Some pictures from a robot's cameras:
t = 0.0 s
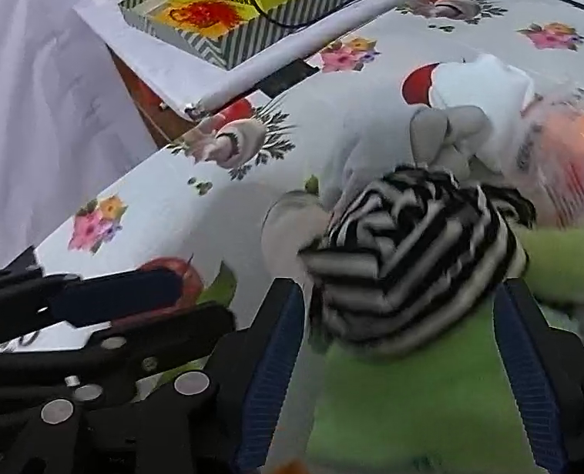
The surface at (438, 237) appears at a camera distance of 0.14 m.
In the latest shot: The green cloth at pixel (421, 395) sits 0.15 m from the camera.
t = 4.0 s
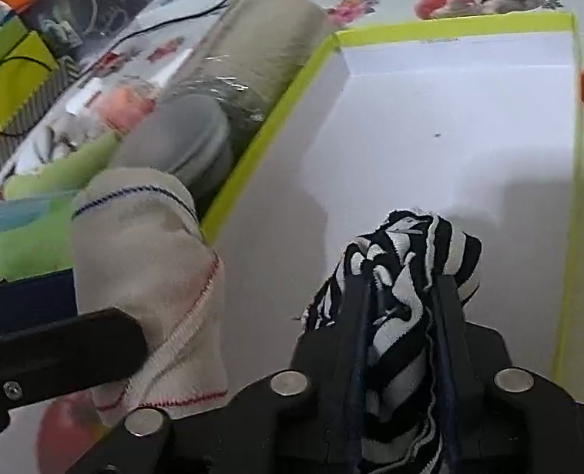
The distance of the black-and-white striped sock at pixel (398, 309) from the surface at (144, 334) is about 0.07 m.
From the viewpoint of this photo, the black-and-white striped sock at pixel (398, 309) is 0.11 m away.
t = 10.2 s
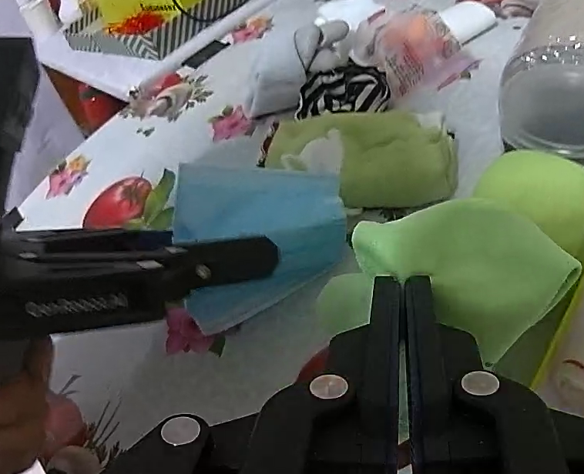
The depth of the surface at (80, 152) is 0.43 m.
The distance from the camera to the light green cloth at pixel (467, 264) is 0.12 m.
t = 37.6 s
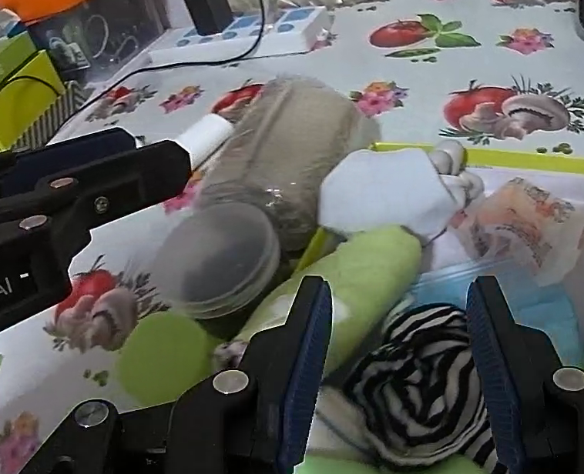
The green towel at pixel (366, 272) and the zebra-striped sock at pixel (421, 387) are 0.06 m apart.
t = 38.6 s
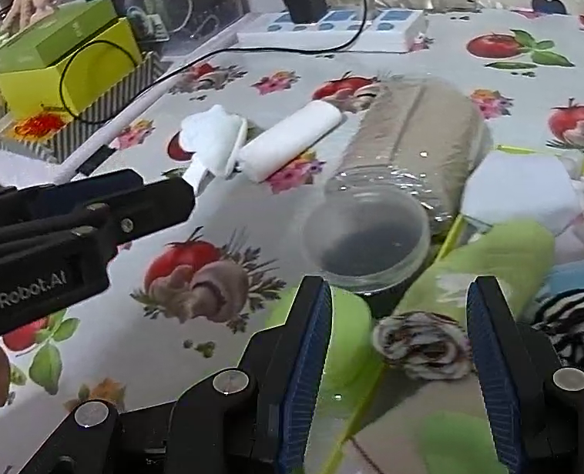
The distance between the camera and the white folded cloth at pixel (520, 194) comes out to 0.24 m.
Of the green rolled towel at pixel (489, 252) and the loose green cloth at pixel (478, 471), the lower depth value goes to the loose green cloth.
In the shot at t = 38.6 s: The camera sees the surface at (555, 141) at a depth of 0.33 m.
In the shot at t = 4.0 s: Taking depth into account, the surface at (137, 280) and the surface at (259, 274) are 0.10 m apart.
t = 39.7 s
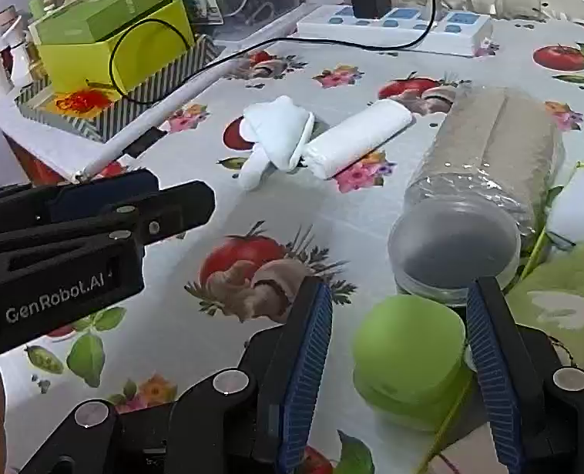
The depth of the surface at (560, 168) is 0.30 m.
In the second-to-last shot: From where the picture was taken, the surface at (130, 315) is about 0.34 m away.
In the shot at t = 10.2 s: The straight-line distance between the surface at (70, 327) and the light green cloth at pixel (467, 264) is 0.12 m.
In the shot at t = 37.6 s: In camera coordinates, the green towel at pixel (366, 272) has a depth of 0.21 m.
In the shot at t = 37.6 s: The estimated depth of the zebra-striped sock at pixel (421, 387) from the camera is 0.17 m.
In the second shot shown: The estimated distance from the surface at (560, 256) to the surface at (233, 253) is 0.14 m.
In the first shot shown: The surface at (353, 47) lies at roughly 0.39 m from the camera.
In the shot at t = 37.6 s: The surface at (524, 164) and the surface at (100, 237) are 0.34 m apart.
